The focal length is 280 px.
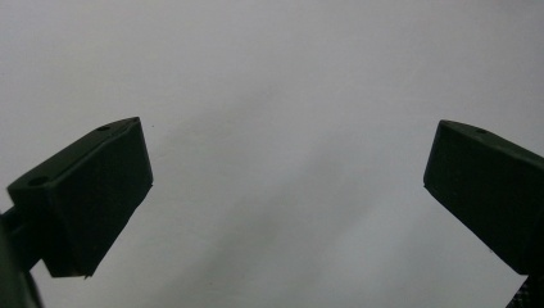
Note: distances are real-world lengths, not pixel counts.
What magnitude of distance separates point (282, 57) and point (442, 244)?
0.536 ft

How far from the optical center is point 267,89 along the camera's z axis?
200mm

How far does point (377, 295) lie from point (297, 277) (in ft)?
0.14

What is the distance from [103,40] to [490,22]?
0.32 metres

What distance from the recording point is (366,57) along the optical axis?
0.21 m

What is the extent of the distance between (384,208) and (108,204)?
0.14 metres

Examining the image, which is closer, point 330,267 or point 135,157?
point 135,157

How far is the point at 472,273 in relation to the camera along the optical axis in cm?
14.5

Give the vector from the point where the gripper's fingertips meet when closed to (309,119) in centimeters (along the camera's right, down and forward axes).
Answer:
(2.1, -1.8, 8.1)

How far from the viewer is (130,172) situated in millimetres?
79

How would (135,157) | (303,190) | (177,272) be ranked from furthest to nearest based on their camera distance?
1. (303,190)
2. (177,272)
3. (135,157)

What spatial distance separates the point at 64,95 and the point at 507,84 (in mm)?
322

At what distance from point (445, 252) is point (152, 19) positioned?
0.889 feet

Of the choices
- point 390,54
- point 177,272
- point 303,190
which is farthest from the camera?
point 390,54

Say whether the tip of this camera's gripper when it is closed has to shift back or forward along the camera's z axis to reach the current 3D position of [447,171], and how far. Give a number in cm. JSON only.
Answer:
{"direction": "back", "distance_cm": 2.5}

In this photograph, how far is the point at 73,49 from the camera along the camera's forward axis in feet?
0.71

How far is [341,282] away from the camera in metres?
0.14

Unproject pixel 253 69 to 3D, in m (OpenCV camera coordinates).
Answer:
(-0.014, -0.063, 0.209)

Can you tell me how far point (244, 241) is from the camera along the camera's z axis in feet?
0.50

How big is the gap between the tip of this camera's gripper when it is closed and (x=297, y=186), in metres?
0.06

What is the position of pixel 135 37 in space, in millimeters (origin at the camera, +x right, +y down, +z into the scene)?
(-111, -94, 225)

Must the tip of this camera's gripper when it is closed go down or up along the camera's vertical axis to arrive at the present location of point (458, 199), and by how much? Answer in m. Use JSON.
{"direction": "down", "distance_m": 0.018}

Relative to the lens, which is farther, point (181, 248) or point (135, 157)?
point (181, 248)

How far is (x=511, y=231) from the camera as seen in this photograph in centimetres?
6.5

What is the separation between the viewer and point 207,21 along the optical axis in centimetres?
23.4

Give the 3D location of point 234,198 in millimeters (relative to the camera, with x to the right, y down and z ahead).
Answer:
(-22, 26, 163)

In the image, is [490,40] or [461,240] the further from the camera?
[490,40]
